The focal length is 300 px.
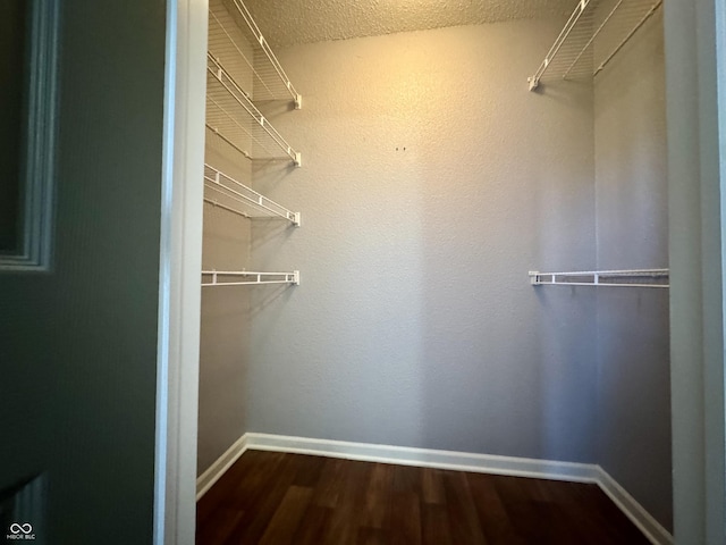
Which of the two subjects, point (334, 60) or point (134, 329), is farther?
point (334, 60)

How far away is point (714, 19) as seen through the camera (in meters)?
0.46

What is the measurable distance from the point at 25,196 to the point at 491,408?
5.79 ft

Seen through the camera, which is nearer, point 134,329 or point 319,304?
point 134,329

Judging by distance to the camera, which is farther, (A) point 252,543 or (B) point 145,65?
(A) point 252,543

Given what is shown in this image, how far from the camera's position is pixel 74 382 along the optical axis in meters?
0.35

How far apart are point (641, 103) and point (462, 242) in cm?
86

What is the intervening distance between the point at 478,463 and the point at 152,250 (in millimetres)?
1724

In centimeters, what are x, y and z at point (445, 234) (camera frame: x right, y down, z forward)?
(43, -20, 159)

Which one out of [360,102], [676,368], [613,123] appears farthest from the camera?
[360,102]

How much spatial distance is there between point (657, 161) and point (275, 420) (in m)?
2.09

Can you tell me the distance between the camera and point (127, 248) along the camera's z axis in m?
0.43

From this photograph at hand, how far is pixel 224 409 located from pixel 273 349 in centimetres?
38

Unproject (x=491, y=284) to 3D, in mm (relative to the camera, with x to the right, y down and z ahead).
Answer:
(663, 61, 1552)

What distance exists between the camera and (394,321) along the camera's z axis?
1.63 meters

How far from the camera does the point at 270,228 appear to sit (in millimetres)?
1729

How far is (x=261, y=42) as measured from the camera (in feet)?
4.04

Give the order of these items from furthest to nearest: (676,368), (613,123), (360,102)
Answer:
1. (360,102)
2. (613,123)
3. (676,368)

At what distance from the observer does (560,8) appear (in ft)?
4.86

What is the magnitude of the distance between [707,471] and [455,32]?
194 centimetres

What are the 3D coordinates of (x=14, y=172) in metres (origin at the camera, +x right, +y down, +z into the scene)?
(-0.36, -0.10, 0.31)

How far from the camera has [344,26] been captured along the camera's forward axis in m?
1.61

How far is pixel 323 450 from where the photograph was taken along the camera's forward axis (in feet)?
5.41
